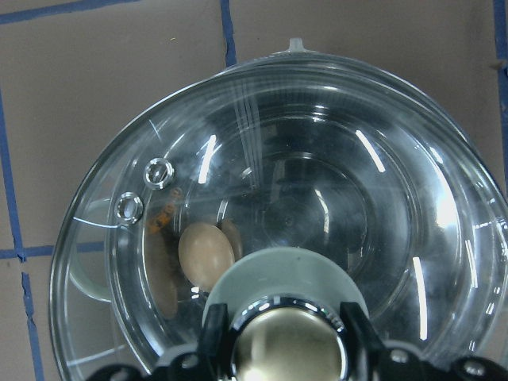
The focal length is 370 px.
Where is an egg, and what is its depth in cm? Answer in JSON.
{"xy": [205, 250], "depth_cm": 25.3}
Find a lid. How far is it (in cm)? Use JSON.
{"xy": [210, 150], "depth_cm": 23.1}
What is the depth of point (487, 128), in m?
0.330
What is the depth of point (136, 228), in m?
0.227
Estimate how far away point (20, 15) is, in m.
0.368
